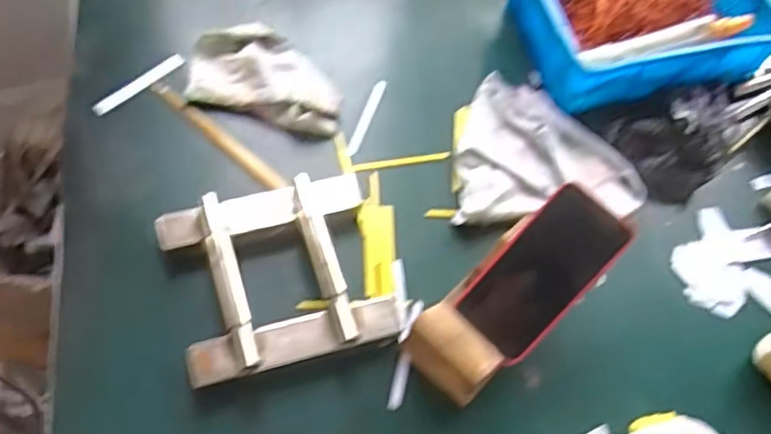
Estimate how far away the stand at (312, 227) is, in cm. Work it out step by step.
Opposite edges: (186, 362), (405, 305)
Real span across the view ≈ 21.6 cm
Span in pixels = √((405 - 186)² + (362 - 305)²) = 226 px
Focal length ≈ 640 px
Depth = focal length · real span / span in pixels = 640 · 21.6 / 226 = 61.2 cm
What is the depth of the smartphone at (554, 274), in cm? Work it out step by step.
Opposite edges: (603, 205), (479, 333)
Real span across the view ≈ 16.4 cm
Span in pixels = √((603 - 479)² + (333 - 205)²) = 178 px
Depth = focal length · real span / span in pixels = 640 · 16.4 / 178 = 59.0 cm
